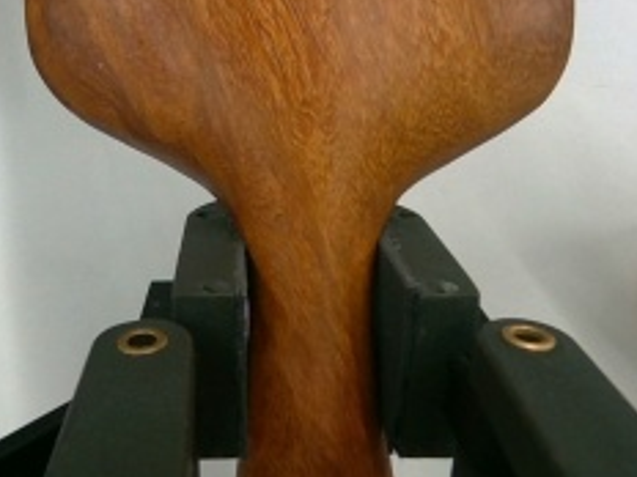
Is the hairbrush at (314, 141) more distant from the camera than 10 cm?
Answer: No
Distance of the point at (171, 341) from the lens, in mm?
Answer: The point at (171, 341) sits about 69 mm away.
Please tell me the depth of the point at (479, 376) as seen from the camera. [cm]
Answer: Estimated at 7.2 cm.
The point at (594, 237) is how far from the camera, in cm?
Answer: Looks like 22.5 cm.
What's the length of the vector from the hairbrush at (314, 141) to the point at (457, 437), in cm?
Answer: Straight line: 4.3 cm.
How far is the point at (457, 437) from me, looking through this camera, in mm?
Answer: 78 mm, roughly.
